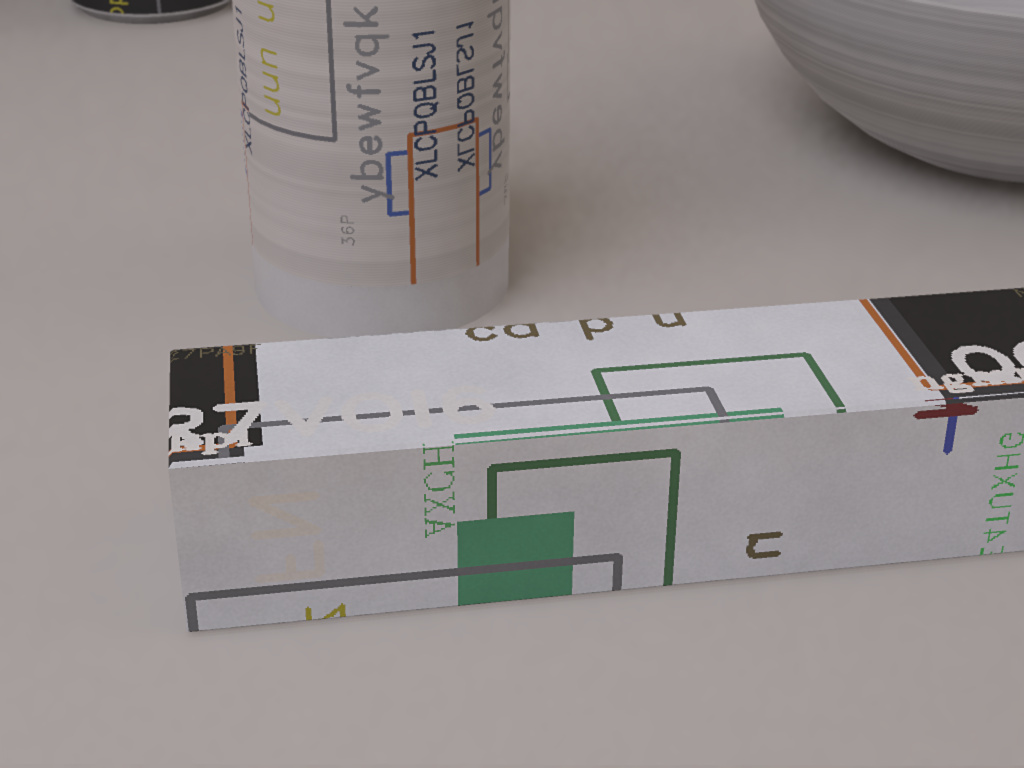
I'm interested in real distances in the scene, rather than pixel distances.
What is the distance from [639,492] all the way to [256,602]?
0.245 ft

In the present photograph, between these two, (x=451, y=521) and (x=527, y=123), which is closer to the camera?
(x=451, y=521)

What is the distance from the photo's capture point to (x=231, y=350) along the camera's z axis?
33.7 centimetres

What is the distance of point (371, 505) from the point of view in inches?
12.26

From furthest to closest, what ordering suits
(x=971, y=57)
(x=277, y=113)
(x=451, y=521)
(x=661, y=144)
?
(x=661, y=144)
(x=971, y=57)
(x=277, y=113)
(x=451, y=521)

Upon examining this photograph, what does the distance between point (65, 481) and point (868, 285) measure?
212mm

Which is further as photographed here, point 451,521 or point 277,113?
point 277,113

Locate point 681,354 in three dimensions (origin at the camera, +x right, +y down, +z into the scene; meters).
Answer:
(0.034, -0.006, 0.336)

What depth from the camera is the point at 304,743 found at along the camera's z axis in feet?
0.963

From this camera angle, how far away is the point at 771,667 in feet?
1.023

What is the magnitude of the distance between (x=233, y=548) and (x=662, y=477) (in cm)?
8.1

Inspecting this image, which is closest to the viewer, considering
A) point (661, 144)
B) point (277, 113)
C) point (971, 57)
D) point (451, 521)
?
point (451, 521)

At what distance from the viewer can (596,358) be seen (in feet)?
1.098

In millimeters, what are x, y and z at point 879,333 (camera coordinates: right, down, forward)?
(74, -10, 344)

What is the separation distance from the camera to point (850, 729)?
0.297m

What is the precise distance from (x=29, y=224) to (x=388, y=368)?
19.0 centimetres

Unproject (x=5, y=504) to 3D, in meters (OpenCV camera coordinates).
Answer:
(-0.106, 0.025, 0.356)

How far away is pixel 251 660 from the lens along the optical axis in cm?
31.3

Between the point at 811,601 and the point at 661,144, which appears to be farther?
the point at 661,144

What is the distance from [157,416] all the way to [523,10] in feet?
1.030

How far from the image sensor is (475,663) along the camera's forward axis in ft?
1.025

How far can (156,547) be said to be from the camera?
1.127 feet

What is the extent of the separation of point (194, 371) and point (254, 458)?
0.113 ft
